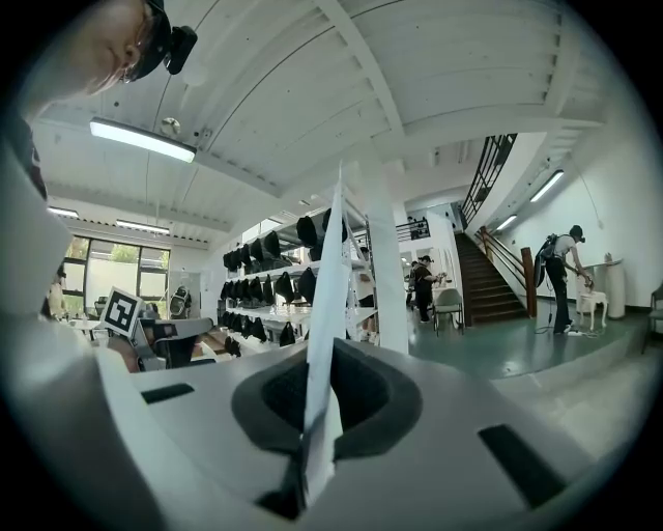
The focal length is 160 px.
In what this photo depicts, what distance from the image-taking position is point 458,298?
2001mm

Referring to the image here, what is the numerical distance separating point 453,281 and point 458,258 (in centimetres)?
43.5

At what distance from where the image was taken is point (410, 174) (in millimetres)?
4855

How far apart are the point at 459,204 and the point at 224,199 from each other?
7.439 metres

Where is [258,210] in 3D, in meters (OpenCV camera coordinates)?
(-1.333, -0.975, 2.658)

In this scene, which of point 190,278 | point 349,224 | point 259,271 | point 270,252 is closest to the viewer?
point 270,252

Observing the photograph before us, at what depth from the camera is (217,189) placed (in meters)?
2.081

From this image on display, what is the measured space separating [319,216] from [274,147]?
1.187 meters

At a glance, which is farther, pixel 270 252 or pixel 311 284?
pixel 270 252

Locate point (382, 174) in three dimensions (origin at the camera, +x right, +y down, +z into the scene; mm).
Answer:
(521, -881, 1401)

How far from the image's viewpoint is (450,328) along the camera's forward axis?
2305 millimetres

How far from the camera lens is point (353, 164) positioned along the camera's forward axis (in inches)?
63.69

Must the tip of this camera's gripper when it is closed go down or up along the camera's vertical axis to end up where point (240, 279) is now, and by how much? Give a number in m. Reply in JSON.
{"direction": "down", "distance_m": 0.149}

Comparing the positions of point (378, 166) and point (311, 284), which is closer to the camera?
point (311, 284)

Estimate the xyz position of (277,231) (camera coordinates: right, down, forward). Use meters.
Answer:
(-0.526, -0.305, 1.474)

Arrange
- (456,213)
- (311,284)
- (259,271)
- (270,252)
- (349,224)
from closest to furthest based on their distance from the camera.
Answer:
(311,284)
(270,252)
(349,224)
(259,271)
(456,213)

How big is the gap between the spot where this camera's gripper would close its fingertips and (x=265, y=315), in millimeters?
1498

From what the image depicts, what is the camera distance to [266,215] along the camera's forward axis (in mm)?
2597

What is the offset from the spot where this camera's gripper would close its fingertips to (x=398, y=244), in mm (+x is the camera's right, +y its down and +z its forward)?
(595, -215, 1185)

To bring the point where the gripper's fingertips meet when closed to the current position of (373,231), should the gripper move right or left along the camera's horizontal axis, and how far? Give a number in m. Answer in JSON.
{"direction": "right", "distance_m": 0.397}

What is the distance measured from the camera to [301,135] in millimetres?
1426

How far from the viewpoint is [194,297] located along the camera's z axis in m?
3.592

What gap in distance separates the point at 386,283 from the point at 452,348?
1546 mm

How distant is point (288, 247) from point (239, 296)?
86.6cm

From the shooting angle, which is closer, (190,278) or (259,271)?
(259,271)

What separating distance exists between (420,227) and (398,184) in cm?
201.7

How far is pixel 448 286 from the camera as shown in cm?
256.6
